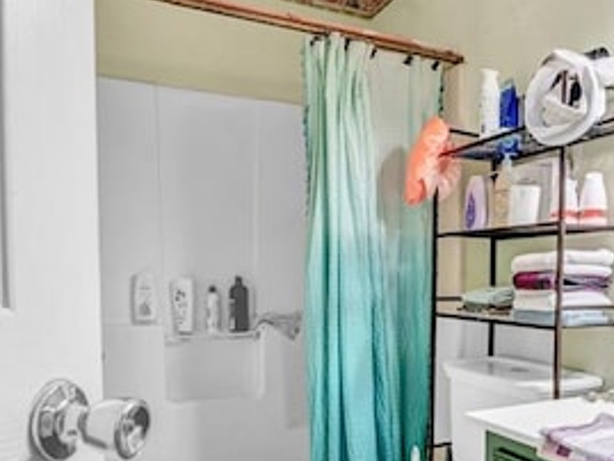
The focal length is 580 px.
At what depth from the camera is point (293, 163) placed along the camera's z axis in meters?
2.69

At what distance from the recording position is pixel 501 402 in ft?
4.92

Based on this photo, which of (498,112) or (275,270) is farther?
(275,270)

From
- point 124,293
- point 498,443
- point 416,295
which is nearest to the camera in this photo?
point 498,443

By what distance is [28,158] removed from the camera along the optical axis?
490 mm

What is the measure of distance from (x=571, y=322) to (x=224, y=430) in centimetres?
165

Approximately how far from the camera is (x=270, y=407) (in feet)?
8.39

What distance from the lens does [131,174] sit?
2488mm

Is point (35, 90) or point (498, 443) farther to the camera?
point (498, 443)

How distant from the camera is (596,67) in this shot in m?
1.38

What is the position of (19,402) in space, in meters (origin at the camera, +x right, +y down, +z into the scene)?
(-0.21, 0.13, 0.46)

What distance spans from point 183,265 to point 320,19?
123 centimetres

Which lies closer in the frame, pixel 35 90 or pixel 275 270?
pixel 35 90

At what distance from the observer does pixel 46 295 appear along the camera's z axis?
497 mm

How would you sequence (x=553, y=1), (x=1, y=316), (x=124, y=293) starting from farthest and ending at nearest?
1. (x=124, y=293)
2. (x=553, y=1)
3. (x=1, y=316)

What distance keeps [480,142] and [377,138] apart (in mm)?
435

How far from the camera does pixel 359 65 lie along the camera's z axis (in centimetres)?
201

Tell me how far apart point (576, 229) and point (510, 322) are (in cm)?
30

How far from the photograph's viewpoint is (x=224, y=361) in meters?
2.56

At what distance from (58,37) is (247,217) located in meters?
2.11

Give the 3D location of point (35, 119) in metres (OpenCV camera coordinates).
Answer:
(-0.20, -0.08, 0.50)

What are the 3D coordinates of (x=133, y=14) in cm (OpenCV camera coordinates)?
(-63, -80, 250)

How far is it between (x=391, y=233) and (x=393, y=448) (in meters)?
0.74
